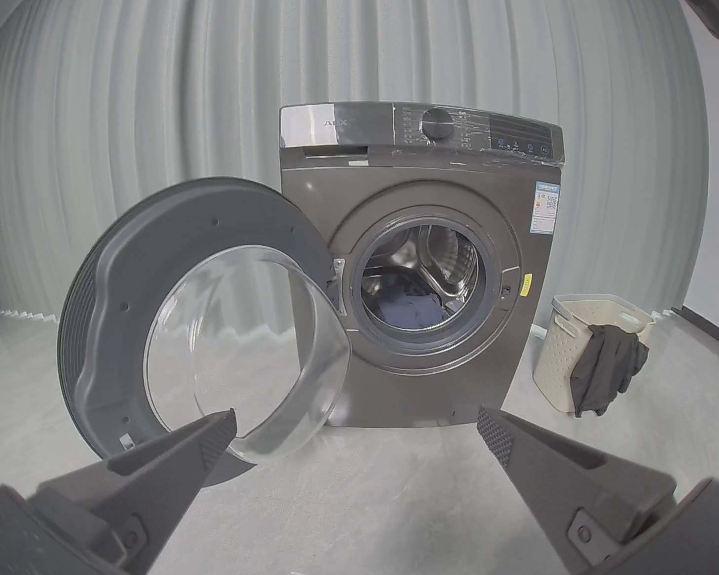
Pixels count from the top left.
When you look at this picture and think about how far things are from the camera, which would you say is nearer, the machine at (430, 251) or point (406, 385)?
point (406, 385)
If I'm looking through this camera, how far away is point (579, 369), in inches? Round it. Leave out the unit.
24
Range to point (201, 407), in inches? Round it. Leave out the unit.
11
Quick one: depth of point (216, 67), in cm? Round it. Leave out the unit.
72
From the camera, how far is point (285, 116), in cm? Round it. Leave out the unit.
42
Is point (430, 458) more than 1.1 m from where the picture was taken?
no
